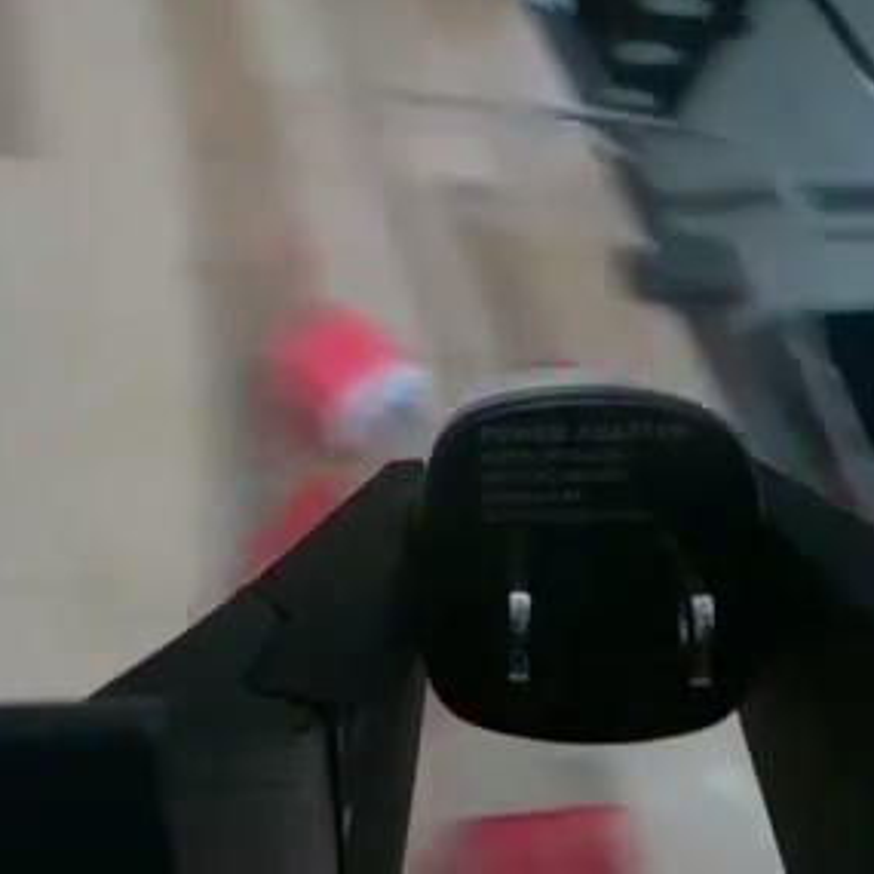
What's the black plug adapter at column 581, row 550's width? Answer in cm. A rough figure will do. 3 centimeters wide.
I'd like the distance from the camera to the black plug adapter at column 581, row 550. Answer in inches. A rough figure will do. Around 3 inches.
